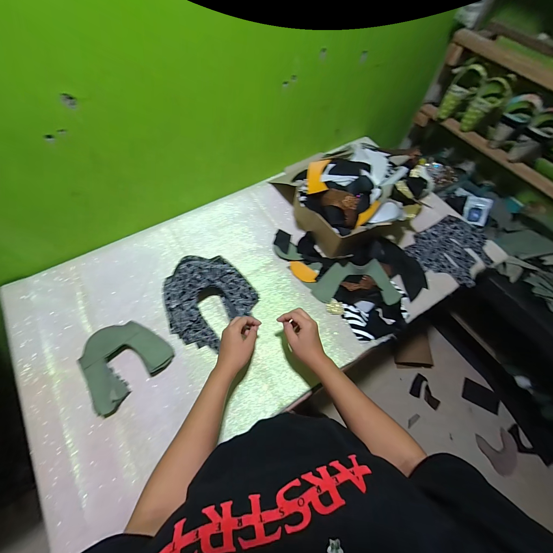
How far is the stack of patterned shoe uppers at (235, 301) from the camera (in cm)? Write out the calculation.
Edges: (232, 265), (172, 333)
True size ≈ 21.1 cm
Size in pixels = √((232 − 172)² + (333 − 265)²) = 91 px
Focal length ≈ 260 px
Distance from the camera = focal length × true size / size in pixels = 260 × 21.1 / 91 = 60.3 cm
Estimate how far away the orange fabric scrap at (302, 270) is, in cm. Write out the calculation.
Edges: (289, 265), (316, 279)
True size ≈ 8.2 cm
Size in pixels = √((316 − 289)² + (279 − 265)²) = 30 px
Distance from the camera = focal length × true size / size in pixels = 260 × 8.2 / 30 = 71.1 cm
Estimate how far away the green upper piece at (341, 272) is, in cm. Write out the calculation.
Edges: (311, 293), (400, 296)
True size ≈ 22.8 cm
Size in pixels = √((400 − 311)² + (296 − 293)²) = 89 px
Distance from the camera = focal length × true size / size in pixels = 260 × 22.8 / 89 = 66.6 cm
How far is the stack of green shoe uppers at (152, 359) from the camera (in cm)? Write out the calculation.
Edges: (93, 408), (167, 342)
True size ≈ 21.2 cm
Size in pixels = √((167 − 93)² + (408 − 342)²) = 99 px
Distance from the camera = focal length × true size / size in pixels = 260 × 21.2 / 99 = 55.7 cm
